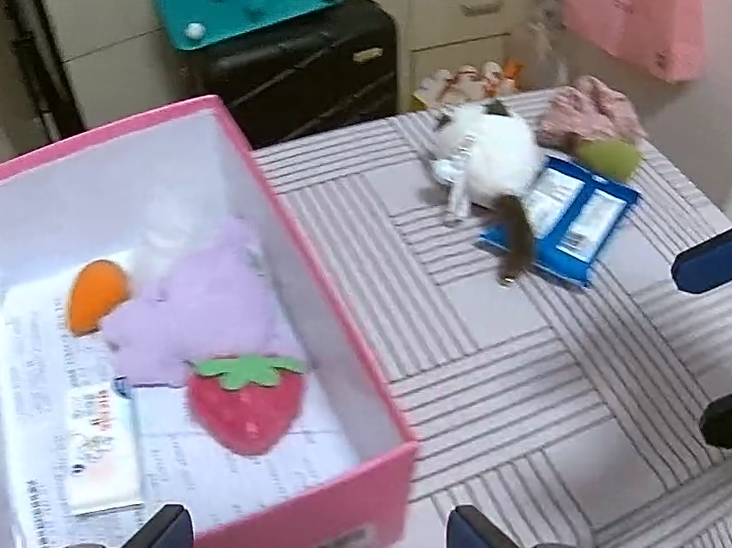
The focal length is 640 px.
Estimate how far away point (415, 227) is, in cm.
46.5
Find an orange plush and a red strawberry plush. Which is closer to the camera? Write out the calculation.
Orange plush: at (98, 292), depth ≈ 39.9 cm
Red strawberry plush: at (247, 401), depth ≈ 34.1 cm
Depths: 34.1 < 39.9
Closer to the camera: red strawberry plush
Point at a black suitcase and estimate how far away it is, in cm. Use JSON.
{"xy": [306, 61], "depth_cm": 94.2}
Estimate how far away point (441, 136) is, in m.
0.452
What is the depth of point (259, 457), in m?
0.357
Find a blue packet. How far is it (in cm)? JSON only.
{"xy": [569, 220], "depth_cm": 43.7}
